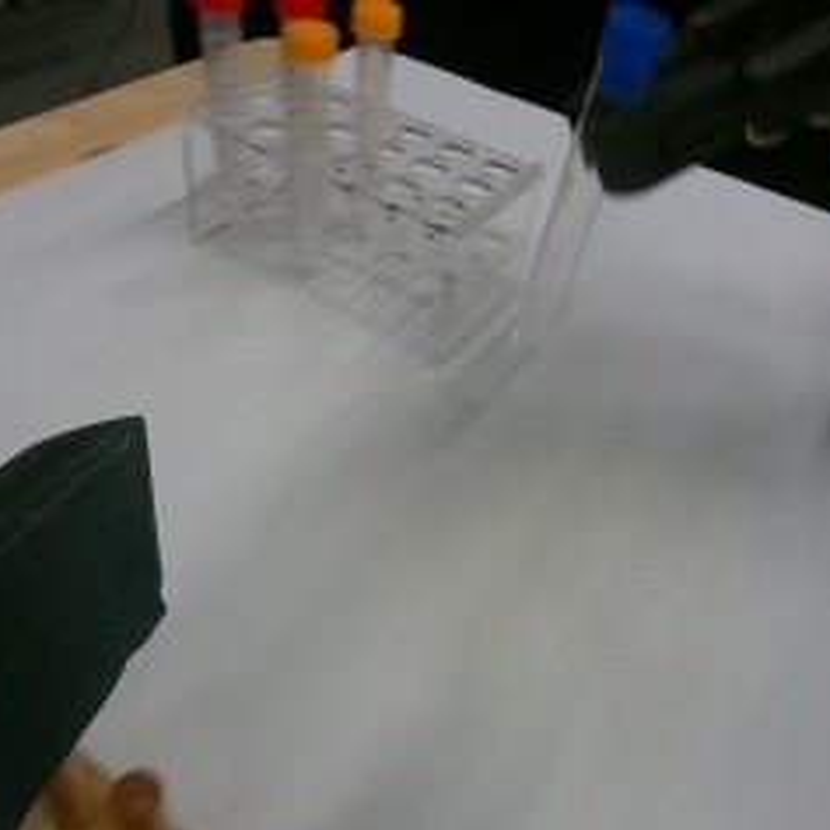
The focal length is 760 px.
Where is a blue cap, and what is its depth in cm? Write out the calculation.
Location: (621, 61)
Endpoints: (602, 44), (656, 62)
Size in pixels = sqrt((656 - 602)^2 + (62 - 44)^2) = 57 px
Real size: about 1.5 cm
Distance from the camera = focal length * real size / size in pixels = 760 * 1.5 / 57 = 20.0 cm
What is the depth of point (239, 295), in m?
0.37
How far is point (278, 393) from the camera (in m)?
0.33
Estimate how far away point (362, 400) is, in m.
0.33
